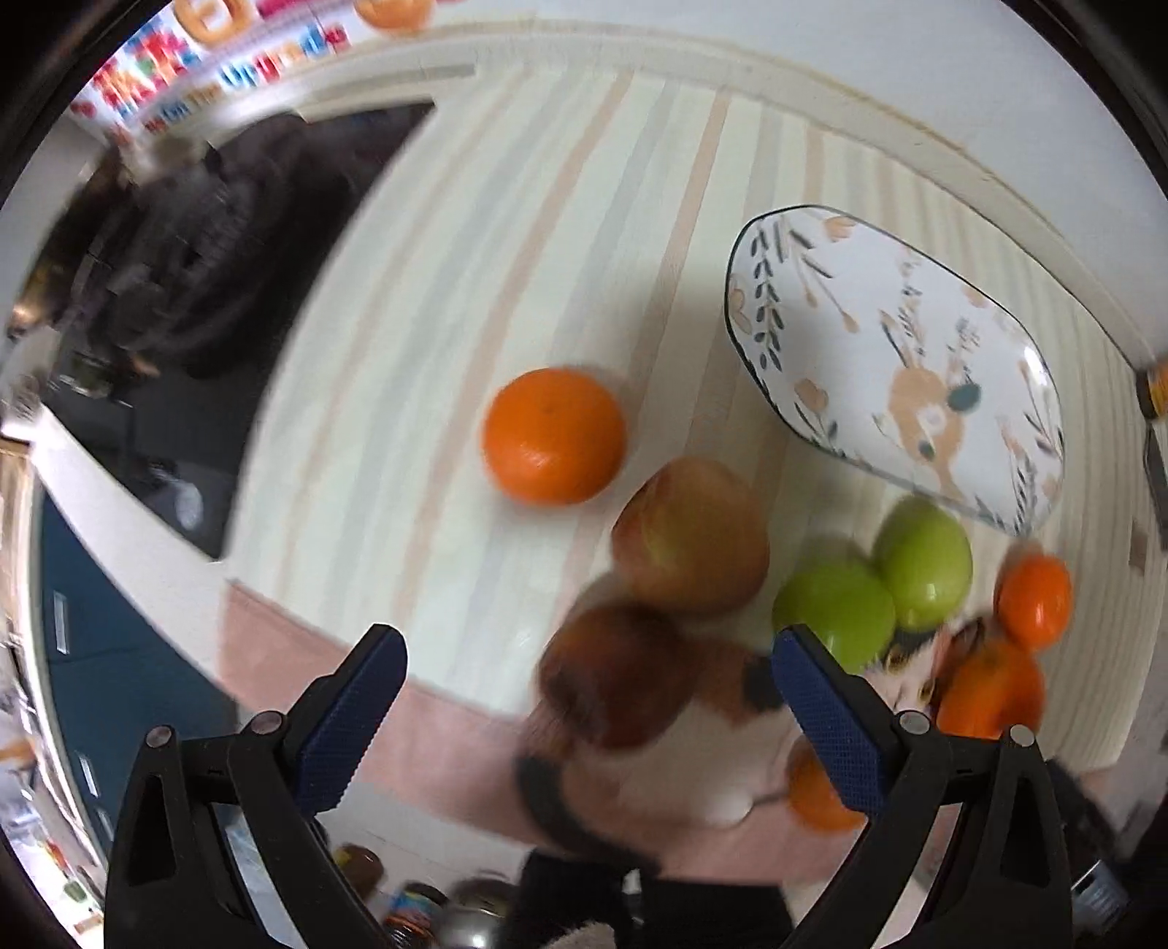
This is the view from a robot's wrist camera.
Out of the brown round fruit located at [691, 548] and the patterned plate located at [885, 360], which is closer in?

the brown round fruit

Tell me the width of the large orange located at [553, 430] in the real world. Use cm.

around 5.8cm

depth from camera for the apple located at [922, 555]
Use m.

around 0.168m

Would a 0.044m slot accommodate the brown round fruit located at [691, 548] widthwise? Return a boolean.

false

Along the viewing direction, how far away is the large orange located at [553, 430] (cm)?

around 17.0cm

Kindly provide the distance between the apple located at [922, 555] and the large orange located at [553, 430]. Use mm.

around 180mm

